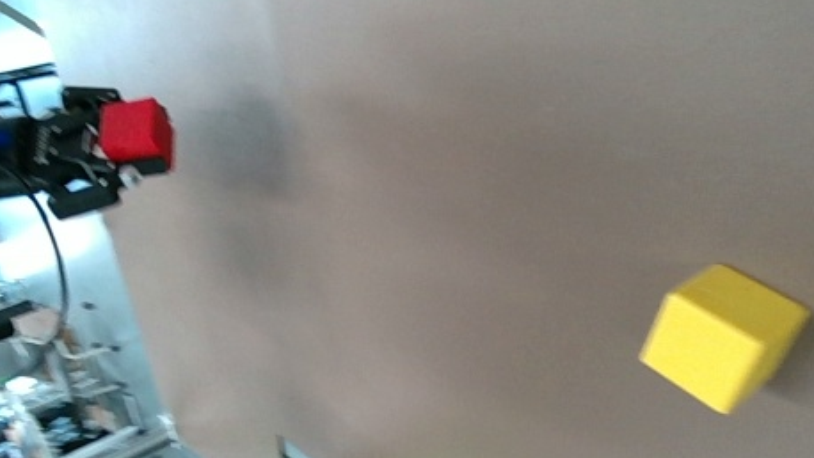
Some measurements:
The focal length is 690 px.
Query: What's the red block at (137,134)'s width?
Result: ~58 millimetres
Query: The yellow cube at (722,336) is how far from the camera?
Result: ~320 millimetres
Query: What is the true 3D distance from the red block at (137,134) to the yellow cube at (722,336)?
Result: ~445 millimetres
